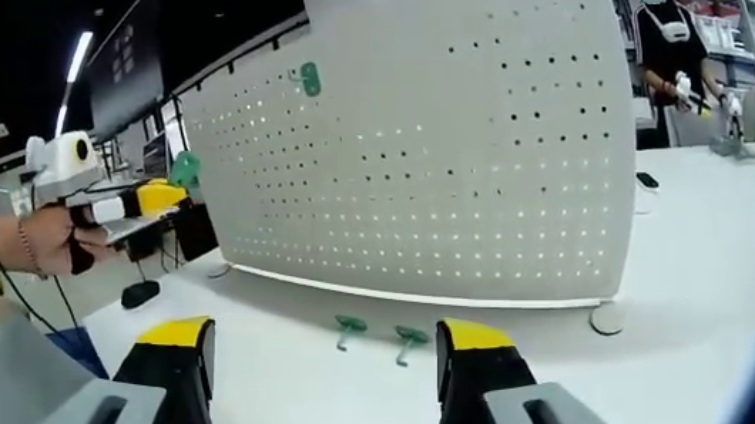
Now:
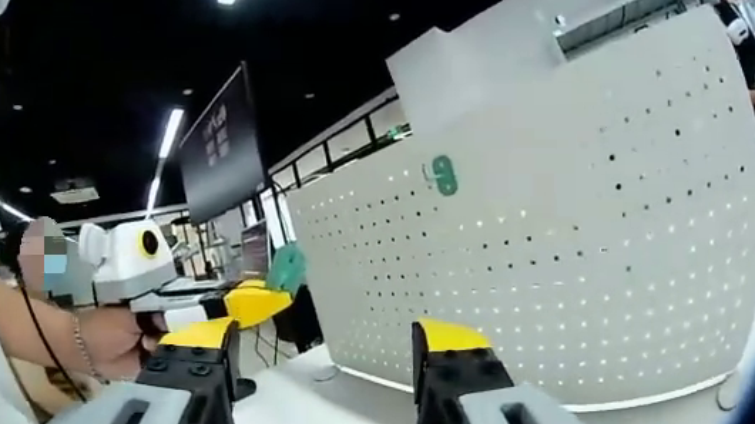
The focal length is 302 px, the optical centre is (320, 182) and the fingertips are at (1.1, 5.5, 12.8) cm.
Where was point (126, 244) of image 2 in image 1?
[63, 151]
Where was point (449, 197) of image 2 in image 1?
[314, 97]
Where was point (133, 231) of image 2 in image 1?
[69, 140]
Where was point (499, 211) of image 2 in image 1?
[375, 126]
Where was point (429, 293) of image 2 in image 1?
[316, 199]
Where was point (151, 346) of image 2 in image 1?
[81, 238]
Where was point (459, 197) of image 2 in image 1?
[327, 102]
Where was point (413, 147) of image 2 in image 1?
[289, 56]
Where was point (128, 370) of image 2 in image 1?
[63, 262]
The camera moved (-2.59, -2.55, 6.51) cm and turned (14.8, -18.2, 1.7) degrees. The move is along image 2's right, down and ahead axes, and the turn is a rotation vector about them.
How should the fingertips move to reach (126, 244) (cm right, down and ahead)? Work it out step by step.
In image 1: (63, 151)
Lens distortion: too large to triangulate
Estimated depth ≈ 21.5 cm
Right of the camera ≈ -16.6 cm
Down from the camera ≈ 5.3 cm
Offset = (right, down, depth) - fingertips = (-16.6, 5.3, 21.5) - (1.1, 5.5, 12.8) = (-17.7, -0.2, 8.7) cm
Is that point where the fingertips would close? no
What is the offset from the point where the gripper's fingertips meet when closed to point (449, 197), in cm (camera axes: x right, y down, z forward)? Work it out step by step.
In image 1: (314, 97)
Lens distortion: too large to triangulate
Estimated depth ≈ 31.2 cm
Right of the camera ≈ 14.2 cm
Down from the camera ≈ 1.6 cm
Offset = (right, down, depth) - fingertips = (14.2, 1.6, 31.2) - (1.1, 5.5, 12.8) = (13.1, -3.9, 18.4) cm
Is that point where the fingertips would close? no
